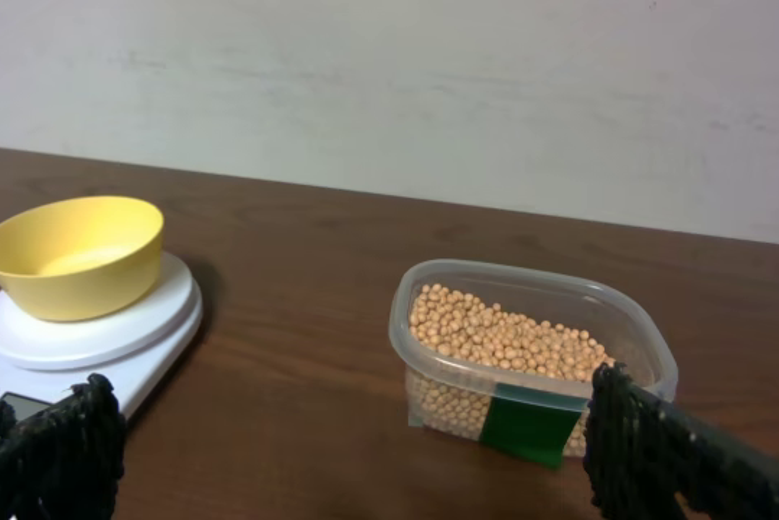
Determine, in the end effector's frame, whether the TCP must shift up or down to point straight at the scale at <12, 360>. down
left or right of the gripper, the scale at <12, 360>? left
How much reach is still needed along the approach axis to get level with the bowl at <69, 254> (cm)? approx. 27 cm
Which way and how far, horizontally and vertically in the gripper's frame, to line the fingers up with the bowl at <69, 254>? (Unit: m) left by 0.22 m, down by 0.08 m
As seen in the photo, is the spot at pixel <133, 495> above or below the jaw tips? below
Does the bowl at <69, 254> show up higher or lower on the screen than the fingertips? higher
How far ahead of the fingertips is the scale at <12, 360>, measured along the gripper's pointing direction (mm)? approx. 173 mm
